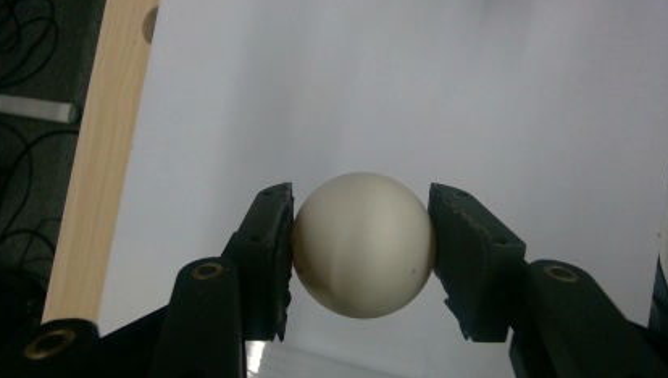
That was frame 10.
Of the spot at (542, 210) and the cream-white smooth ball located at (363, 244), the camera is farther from the spot at (542, 210).
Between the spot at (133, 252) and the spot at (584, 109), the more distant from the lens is the spot at (133, 252).
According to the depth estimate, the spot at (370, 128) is 33.8 centimeters from the camera.
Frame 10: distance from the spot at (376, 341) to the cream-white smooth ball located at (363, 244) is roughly 28.3 centimeters
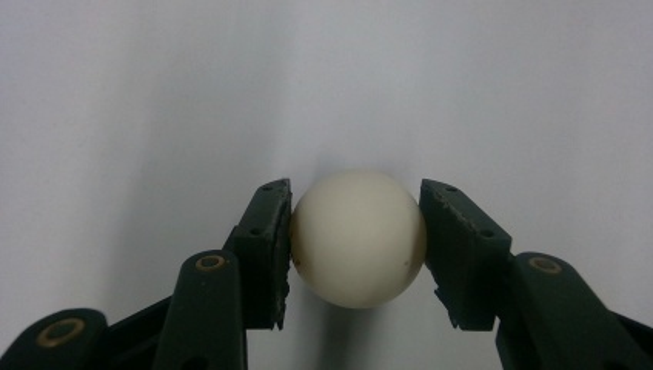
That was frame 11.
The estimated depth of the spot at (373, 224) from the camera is 7.7 centimeters.
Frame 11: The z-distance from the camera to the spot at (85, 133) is 14.2 centimeters.
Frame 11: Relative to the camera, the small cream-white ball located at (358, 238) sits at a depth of 7.5 centimeters.
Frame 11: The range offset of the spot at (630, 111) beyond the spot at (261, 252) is 6.2 centimeters.
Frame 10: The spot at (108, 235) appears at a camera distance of 41.1 centimeters.
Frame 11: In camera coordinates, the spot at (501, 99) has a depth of 13.5 centimeters.
